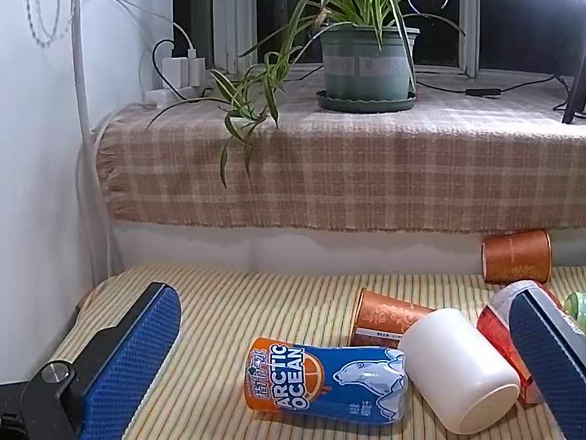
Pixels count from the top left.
Q1. Say the white plastic cup is blown leftward. Does it drift toward the middle or the edge of the image?
A1. the middle

Q2. Does the white plastic cup come after or before the image centre in a right-to-left scan?
A2. before

